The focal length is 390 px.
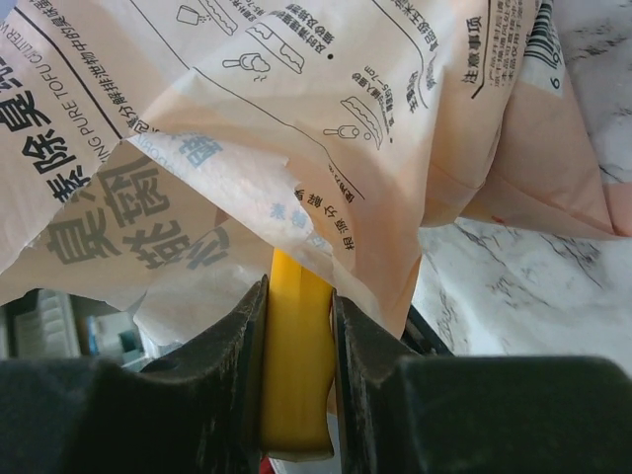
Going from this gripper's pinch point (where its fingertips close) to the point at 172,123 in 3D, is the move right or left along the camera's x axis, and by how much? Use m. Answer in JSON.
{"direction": "left", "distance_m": 0.042}

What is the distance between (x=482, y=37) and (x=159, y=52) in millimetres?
118

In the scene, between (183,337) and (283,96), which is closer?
(283,96)

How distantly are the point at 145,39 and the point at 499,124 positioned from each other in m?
0.14

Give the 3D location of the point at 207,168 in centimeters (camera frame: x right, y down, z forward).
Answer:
(-3.4, -2.2, 12.0)

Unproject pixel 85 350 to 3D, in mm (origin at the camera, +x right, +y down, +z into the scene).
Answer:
(-1242, 591, 2042)

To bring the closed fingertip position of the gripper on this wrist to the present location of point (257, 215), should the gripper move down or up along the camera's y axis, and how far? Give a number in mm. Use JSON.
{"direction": "up", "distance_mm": 27}

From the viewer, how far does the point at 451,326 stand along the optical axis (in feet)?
0.83

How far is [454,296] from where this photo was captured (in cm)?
24.4

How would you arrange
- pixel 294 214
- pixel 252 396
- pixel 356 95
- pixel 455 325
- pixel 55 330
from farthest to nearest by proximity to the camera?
pixel 55 330 → pixel 455 325 → pixel 356 95 → pixel 294 214 → pixel 252 396

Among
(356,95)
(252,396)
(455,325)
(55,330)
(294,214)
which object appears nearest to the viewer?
(252,396)

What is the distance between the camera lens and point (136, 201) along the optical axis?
5.39 inches

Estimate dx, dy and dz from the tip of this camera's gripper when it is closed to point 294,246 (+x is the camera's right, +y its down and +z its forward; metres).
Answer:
(-0.001, -0.017, -0.029)

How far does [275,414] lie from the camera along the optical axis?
10.3 centimetres

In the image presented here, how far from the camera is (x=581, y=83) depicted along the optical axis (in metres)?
0.16

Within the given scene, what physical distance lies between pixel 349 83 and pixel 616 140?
0.11m

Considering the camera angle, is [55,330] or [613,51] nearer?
[613,51]

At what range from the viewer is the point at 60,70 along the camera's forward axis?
12.9 cm

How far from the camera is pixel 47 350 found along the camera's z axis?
80.61 inches

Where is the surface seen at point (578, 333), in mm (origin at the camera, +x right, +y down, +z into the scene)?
(123, 45, 181)

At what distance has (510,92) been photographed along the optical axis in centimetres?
15.1

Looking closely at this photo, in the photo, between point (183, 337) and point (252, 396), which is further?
point (183, 337)

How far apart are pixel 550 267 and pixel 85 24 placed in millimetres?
220

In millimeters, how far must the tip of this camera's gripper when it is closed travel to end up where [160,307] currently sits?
62

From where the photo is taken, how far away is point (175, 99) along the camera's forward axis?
0.13 m

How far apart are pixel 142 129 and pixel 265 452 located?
0.10 metres

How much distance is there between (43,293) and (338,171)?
2691 mm
